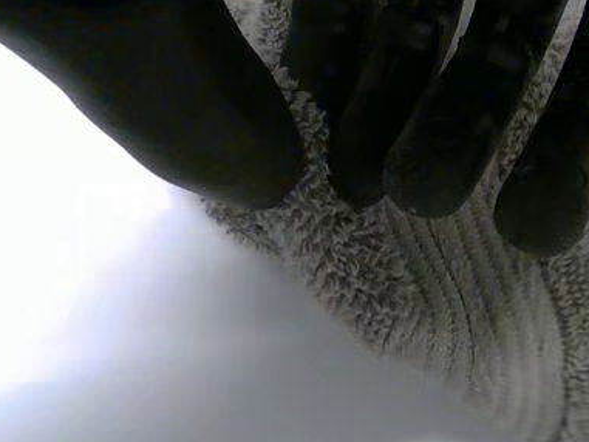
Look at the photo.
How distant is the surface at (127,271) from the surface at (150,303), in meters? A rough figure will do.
Approx. 0.02 m

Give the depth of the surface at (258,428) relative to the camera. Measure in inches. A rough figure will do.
Approx. 12 in

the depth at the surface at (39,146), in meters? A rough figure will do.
Approx. 0.36 m

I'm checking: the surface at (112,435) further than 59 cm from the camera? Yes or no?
No

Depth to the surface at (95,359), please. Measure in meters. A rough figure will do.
Approx. 0.32 m

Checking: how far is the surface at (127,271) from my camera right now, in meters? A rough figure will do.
Approx. 0.33 m

